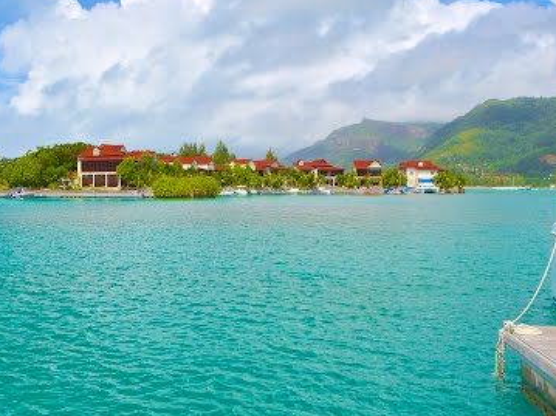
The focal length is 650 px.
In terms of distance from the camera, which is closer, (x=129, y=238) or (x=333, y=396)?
(x=333, y=396)

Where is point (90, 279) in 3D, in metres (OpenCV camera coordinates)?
(-7.85, 2.94, 25.85)

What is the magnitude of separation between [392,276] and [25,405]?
61.2 ft

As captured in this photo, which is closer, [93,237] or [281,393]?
[281,393]

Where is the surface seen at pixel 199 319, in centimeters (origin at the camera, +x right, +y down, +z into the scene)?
(-242, 325, 1875)

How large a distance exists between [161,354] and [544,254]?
1043 inches

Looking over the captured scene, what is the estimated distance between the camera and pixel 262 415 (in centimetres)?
1155

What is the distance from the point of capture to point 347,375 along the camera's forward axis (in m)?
14.0

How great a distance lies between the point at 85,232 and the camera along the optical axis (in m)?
48.7

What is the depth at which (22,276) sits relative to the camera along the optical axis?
86.6 feet

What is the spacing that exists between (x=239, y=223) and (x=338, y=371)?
4656 cm

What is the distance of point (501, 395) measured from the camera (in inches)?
515

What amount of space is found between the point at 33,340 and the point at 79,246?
23.2 m

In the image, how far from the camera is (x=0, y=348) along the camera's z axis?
15150 mm

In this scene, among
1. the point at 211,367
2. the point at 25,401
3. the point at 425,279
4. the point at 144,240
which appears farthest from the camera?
the point at 144,240

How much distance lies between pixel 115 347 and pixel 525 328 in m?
9.15

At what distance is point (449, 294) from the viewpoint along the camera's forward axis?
2350cm

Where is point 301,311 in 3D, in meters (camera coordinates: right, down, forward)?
(0.56, 3.19, 20.21)

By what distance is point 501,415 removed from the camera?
12.0 m

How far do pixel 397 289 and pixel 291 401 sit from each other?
12624mm

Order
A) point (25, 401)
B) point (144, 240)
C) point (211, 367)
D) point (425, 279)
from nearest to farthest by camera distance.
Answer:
point (25, 401) < point (211, 367) < point (425, 279) < point (144, 240)

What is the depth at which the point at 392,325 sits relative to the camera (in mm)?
18563
